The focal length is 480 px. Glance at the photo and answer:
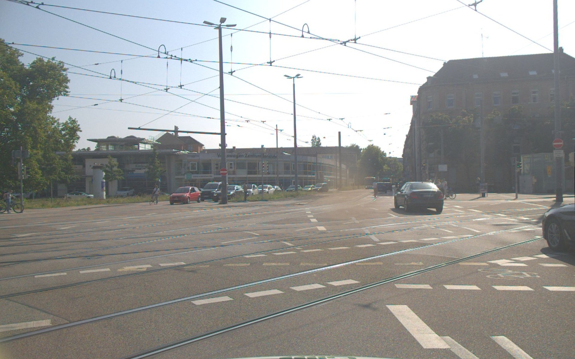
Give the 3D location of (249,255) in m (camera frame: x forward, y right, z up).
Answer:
(10.08, -0.88, -1.57)

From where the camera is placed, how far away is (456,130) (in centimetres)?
6136

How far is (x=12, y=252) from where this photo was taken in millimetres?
11481

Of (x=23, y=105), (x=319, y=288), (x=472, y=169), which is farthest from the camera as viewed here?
(x=472, y=169)

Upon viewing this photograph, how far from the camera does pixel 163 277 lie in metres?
7.91

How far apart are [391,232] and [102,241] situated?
834 centimetres

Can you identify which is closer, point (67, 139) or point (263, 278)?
point (263, 278)

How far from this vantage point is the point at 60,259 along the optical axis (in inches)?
402

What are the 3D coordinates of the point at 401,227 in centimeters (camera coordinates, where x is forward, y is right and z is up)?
(1533, 347, -155)

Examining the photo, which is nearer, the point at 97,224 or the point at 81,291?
the point at 81,291

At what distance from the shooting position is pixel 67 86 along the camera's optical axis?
2384 inches

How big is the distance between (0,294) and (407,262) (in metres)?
6.58

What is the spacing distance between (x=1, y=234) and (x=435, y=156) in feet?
216

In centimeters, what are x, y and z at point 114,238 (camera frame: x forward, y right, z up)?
(1426, -524, -174)

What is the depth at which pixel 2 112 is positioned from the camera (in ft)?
160

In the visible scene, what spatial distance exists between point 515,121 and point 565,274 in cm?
6390

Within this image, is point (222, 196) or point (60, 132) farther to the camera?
point (60, 132)

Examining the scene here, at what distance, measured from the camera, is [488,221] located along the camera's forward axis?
1714 cm

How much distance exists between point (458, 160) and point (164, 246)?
6707 cm

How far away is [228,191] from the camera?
38655 millimetres

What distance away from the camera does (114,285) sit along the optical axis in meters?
7.29

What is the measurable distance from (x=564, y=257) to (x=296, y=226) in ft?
30.4

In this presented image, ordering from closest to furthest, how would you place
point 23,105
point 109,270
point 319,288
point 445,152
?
1. point 319,288
2. point 109,270
3. point 23,105
4. point 445,152
